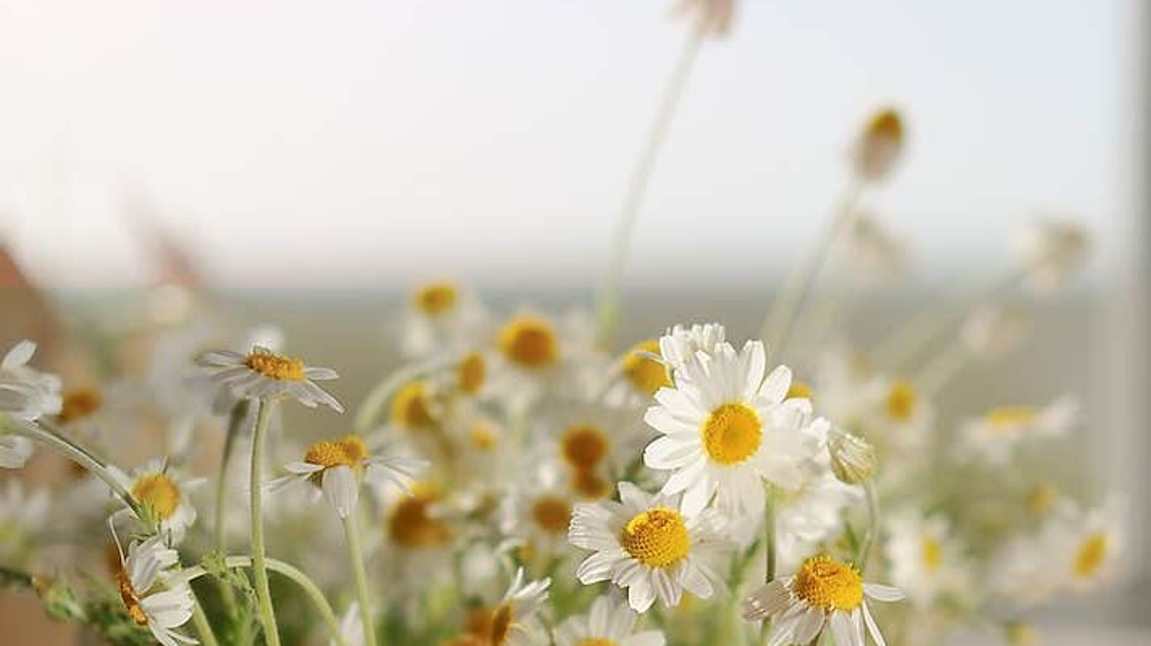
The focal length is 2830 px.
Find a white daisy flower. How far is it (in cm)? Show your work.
Location: (728, 432)
Endpoints: (704, 512), (750, 341)
Size in pixels = √((750 - 704)² + (512 - 341)²) = 177 px
Physical size ≈ 3.5 cm
Distance = focal length · physical size / size in pixels = 2830 · 3.5 / 177 = 56.0 cm
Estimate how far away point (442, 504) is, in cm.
65.3
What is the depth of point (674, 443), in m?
0.56
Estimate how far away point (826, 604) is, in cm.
55.3
